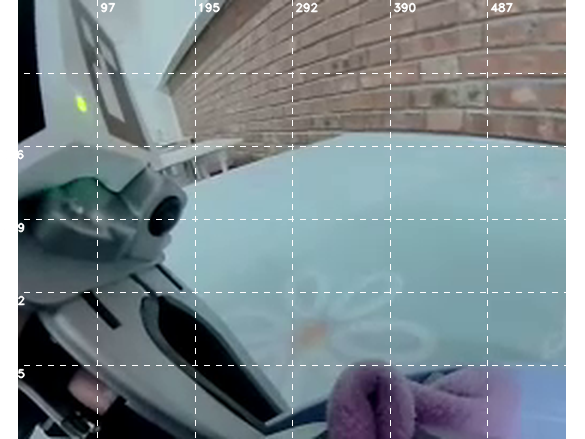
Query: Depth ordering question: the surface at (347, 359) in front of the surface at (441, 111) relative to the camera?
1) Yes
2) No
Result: 1) Yes
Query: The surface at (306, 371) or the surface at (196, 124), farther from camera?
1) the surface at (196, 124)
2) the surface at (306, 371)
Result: 1) the surface at (196, 124)
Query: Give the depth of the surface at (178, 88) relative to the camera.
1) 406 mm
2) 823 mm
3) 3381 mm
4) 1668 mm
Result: 3) 3381 mm
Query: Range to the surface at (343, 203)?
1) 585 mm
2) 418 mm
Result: 2) 418 mm
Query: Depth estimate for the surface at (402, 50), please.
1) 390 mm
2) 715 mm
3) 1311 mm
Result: 2) 715 mm
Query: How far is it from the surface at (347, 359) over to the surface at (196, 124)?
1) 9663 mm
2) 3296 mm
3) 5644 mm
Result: 2) 3296 mm
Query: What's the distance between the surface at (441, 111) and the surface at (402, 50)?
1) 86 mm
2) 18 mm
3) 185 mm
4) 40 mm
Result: 3) 185 mm
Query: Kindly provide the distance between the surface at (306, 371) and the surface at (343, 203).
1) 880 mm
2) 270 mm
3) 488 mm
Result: 2) 270 mm
